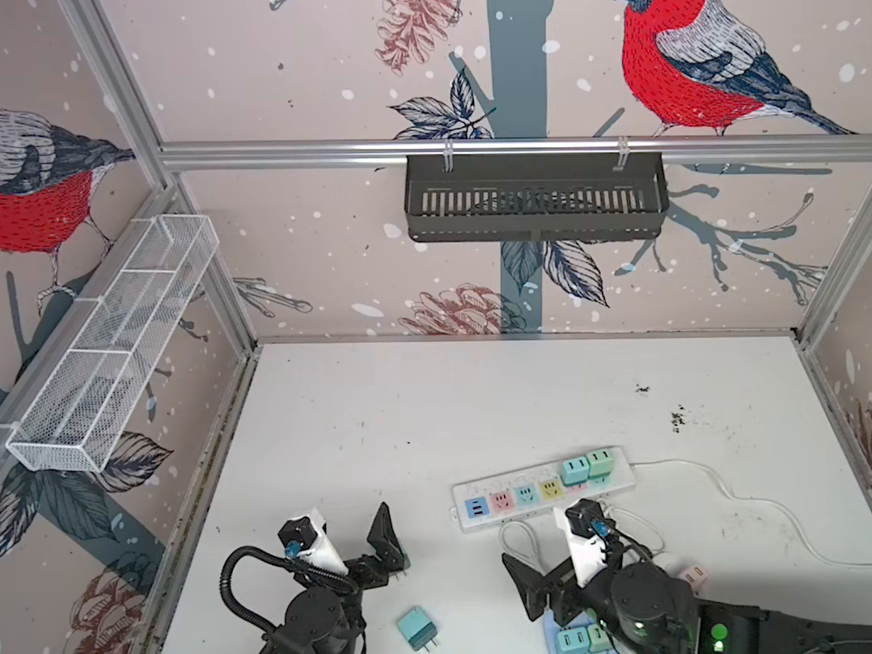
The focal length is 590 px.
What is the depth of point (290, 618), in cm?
60.5
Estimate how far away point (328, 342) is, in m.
1.27
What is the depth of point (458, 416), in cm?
110.4
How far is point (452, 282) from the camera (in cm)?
118.3
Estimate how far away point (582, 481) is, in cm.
96.9
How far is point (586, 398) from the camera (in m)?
1.15
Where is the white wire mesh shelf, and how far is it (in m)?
(111, 347), 0.795 m
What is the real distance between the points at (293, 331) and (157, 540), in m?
0.49
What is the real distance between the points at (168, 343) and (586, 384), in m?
0.72
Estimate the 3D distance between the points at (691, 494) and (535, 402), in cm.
32.7
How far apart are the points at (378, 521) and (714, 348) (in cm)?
80.9
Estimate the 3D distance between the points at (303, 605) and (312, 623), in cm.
2.3
